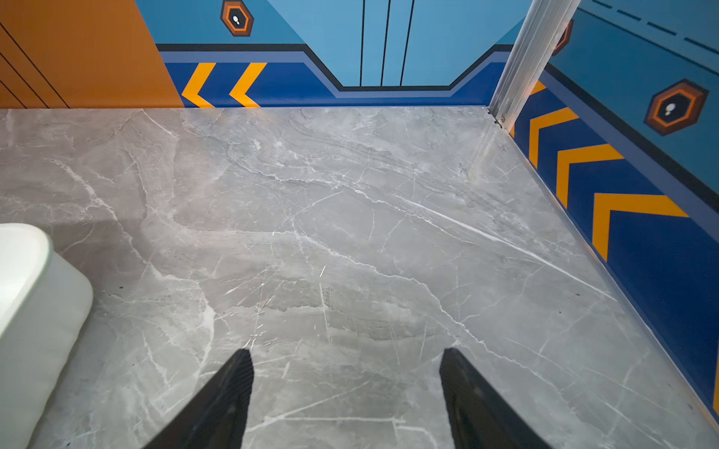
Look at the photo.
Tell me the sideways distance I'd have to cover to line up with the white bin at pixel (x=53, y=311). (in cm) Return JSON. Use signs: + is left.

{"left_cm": 21}

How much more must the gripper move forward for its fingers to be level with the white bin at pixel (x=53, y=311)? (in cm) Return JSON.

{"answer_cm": 7}

